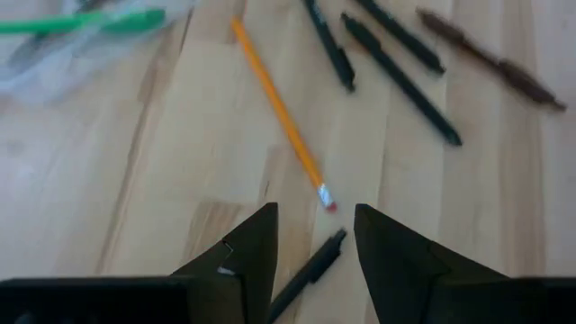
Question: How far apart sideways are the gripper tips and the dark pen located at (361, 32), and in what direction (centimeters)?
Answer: 4.8 cm right

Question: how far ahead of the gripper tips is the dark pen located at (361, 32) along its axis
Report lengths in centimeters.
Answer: 16.8 cm

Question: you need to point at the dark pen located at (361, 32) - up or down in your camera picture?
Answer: up

